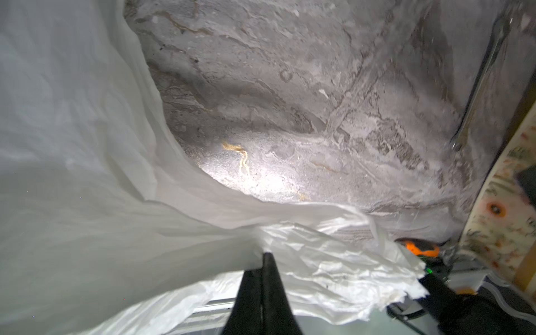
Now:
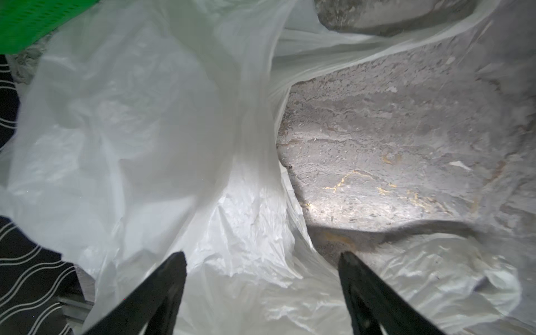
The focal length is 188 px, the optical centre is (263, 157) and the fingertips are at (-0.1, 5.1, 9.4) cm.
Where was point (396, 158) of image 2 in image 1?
[289, 76]
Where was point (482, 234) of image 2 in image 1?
[326, 146]
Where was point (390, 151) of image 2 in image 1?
[285, 69]
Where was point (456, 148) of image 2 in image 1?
[324, 79]
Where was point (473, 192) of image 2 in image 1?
[326, 115]
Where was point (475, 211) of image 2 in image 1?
[325, 129]
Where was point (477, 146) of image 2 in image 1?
[334, 81]
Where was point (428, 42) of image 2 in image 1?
out of view
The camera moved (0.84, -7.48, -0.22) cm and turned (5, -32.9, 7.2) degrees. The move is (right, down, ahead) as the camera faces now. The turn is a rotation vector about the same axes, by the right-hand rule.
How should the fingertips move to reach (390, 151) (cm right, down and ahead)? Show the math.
Match in image 1: (285, 69)
Lens distortion: small
With the camera's turn undone = (285, 69) rotated by (-5, 32.9, -7.2) degrees = (399, 59)
Shift in y = 59 - 151 = -92 px
Pixels from centre = 59 - 157 = -98 px
Depth = (focal length × move down - pixels from centre × move ahead) / shift = (188 × (-7.48) - (-98) × (-0.22)) / (-92) = (-1406.24 - 21.56) / (-92) = -1427.8 / (-92) = 15.5 cm
Right of the camera = (x - centre x) × depth / focal length = (390 - 263) × 15.5 / 188 = 10.5 cm
Down from the camera = (y - centre y) × depth / focal length = (151 - 157) × 15.5 / 188 = -0.5 cm
Offset = (right, down, depth) - fingertips = (10.5, -0.5, 15.5) - (-0.1, 5.1, 9.4) = (10.6, -5.6, 6.1) cm
If I closed now, would that point be between the fingertips? no
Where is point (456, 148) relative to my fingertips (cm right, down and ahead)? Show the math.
Match in image 1: (324, 79)
Lens distortion: small
With the camera's turn undone = (324, 79) rotated by (-5, 32.9, -7.2) degrees = (469, 49)
Shift in y = 49 - 148 = -99 px
Pixels from centre = 49 - 157 = -108 px
Depth = (focal length × move down - pixels from centre × move ahead) / shift = (188 × (-7.48) - (-108) × (-0.22)) / (-99) = (-1406.24 - 23.76) / (-99) = -1430 / (-99) = 14.4 cm
Right of the camera ≈ 14.8 cm
Down from the camera ≈ -0.5 cm
Offset = (right, down, depth) - fingertips = (14.8, -0.5, 14.4) - (-0.1, 5.1, 9.4) = (14.9, -5.6, 5.0) cm
If I closed now, would that point be between the fingertips? no
